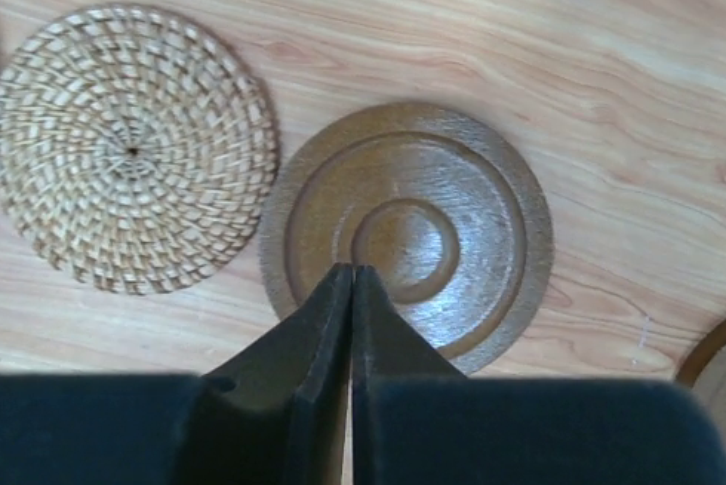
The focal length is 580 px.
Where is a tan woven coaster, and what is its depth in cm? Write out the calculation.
Position in the image: (134, 137)
Opposite edges: (81, 279), (176, 17)
Size in pixels = sqrt((176 - 81)**2 + (279 - 17)**2) = 279 px
Physical size ~ 10.8 cm
Distance = focal length * physical size / size in pixels = 580 * 10.8 / 279 = 22.5 cm
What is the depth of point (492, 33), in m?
0.210
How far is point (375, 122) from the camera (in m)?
0.214
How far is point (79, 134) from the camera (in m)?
0.213
